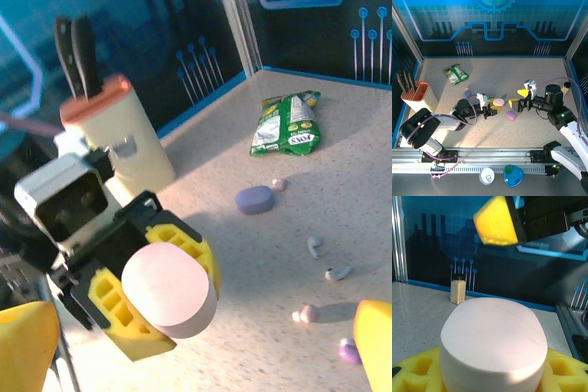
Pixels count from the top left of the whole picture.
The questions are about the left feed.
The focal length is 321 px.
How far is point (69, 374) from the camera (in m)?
0.424
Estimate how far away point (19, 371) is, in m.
0.075
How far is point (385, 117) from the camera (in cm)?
55.0
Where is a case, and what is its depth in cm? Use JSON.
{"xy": [166, 291], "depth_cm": 17.0}
